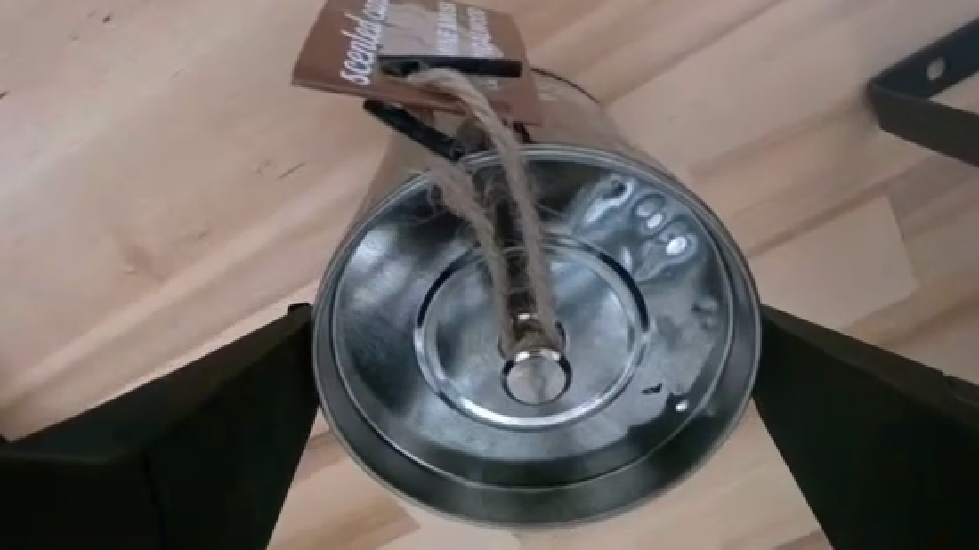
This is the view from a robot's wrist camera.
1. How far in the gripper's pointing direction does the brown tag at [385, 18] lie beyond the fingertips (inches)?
Approximately 0.5 inches.
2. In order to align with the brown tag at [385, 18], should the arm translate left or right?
I'm going with left.
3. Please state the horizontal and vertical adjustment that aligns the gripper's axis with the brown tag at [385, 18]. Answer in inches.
Move the gripper 1.1 inches to the left and 2.2 inches up.
